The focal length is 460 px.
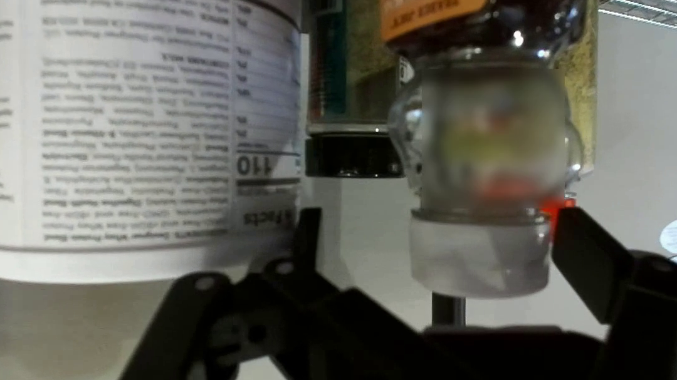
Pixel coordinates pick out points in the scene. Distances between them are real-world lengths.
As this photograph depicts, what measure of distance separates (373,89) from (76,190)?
0.488 ft

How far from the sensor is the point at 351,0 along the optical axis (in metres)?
0.222

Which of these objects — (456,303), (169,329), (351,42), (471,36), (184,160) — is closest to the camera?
(169,329)

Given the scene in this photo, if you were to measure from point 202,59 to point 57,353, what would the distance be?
0.418 m

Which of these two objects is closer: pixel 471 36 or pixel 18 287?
pixel 471 36

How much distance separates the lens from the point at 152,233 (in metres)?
0.115

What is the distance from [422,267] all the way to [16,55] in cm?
12.8

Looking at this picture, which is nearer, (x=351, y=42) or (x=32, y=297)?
(x=351, y=42)

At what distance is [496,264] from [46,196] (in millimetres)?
124

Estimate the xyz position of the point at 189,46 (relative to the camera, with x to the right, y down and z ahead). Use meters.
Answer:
(-0.037, -0.036, 0.117)

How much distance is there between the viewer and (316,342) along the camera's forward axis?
96 mm

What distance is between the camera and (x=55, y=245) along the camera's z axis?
0.377 feet

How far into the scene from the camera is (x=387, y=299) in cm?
54.8

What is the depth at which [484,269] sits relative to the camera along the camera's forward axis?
0.141m

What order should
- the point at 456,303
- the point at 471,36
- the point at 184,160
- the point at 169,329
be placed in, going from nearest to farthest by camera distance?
the point at 169,329 < the point at 184,160 < the point at 471,36 < the point at 456,303

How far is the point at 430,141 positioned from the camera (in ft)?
0.485

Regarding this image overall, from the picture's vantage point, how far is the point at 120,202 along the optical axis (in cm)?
11.4

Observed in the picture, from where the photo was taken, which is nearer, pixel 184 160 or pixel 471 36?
pixel 184 160

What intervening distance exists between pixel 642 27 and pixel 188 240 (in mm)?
750

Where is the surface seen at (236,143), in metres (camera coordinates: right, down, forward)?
(-0.027, -0.013, 0.124)

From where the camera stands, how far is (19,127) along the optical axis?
11.9cm

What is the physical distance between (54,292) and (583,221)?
0.437 meters

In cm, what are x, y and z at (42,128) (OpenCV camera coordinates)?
(-7.1, -1.5, 11.4)
